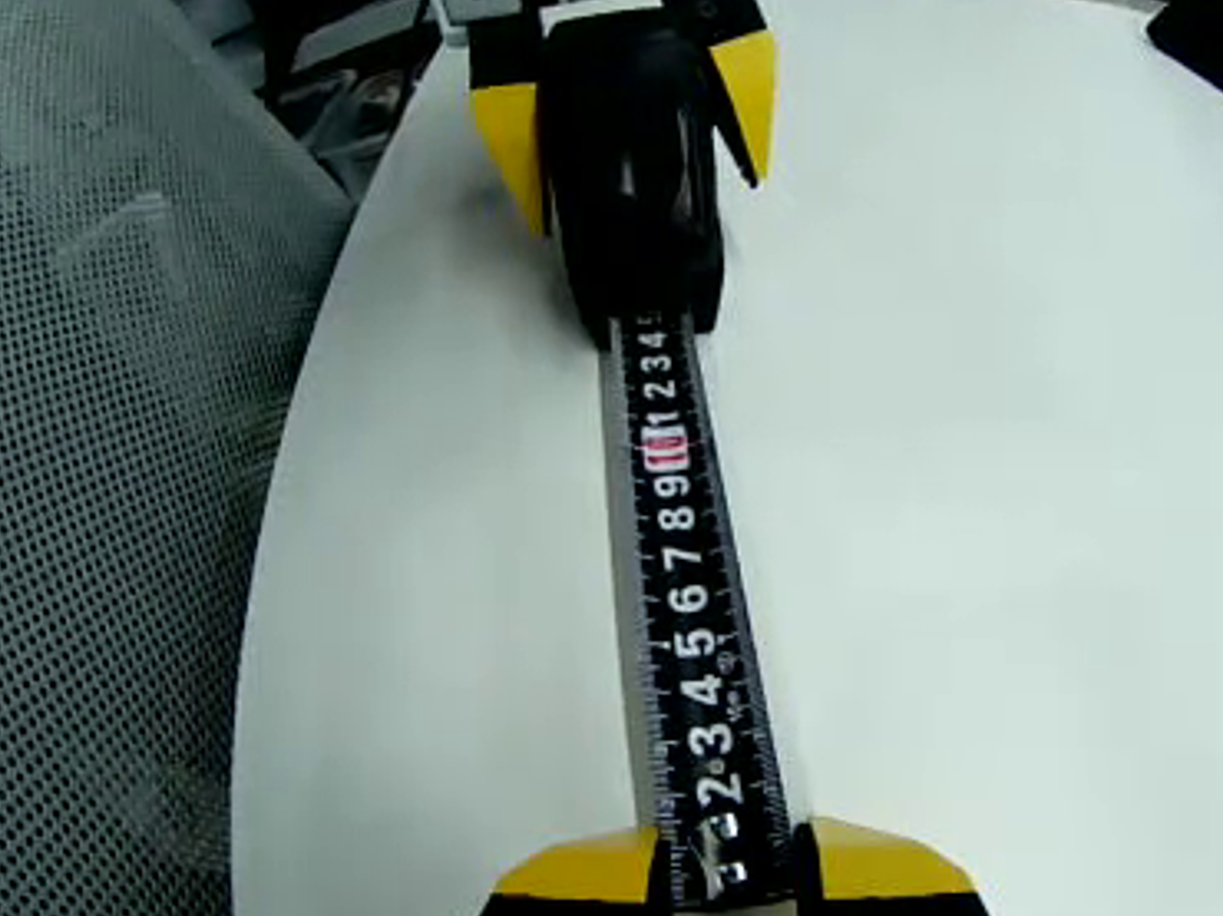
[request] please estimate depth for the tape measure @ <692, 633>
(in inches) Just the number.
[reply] 5.6
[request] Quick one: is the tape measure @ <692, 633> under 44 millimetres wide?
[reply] Yes.
